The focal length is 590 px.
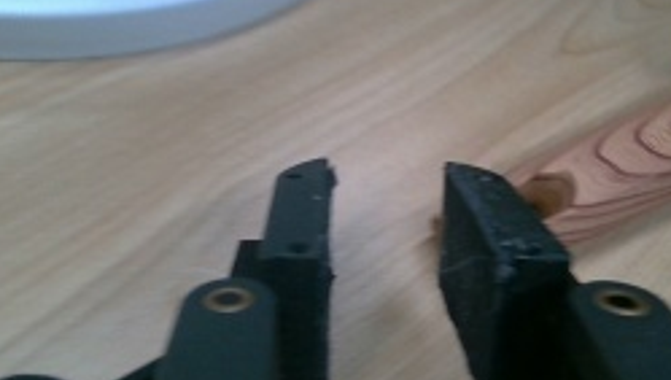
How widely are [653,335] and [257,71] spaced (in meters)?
0.103

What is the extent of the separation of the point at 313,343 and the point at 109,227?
0.056 meters

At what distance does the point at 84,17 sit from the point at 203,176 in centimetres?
4.2

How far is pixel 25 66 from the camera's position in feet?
0.412

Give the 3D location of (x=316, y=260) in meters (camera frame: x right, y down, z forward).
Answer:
(-0.002, 0.009, 0.072)

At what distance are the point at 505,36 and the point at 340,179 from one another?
7.4cm

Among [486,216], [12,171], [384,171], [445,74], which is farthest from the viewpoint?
[445,74]

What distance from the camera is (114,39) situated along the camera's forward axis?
12.9 centimetres

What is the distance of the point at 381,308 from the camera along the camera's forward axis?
11.5cm

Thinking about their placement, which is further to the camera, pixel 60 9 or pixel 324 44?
pixel 324 44

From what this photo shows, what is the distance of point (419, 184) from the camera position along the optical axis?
13.3cm

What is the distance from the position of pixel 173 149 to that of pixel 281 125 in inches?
0.97

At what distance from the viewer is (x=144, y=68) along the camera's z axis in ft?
0.435

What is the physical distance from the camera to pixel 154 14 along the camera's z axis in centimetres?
12.9

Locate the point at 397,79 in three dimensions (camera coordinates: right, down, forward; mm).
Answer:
(16, -28, 149)

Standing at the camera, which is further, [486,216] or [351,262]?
[351,262]

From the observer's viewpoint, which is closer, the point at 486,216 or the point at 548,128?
the point at 486,216

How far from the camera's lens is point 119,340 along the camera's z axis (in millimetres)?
100

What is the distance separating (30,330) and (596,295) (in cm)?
8.8

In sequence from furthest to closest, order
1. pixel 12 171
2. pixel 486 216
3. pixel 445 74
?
pixel 445 74, pixel 12 171, pixel 486 216

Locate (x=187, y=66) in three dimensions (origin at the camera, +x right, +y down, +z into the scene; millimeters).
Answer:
(-34, -29, 136)

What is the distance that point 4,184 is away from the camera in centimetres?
11.1

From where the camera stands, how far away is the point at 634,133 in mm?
137
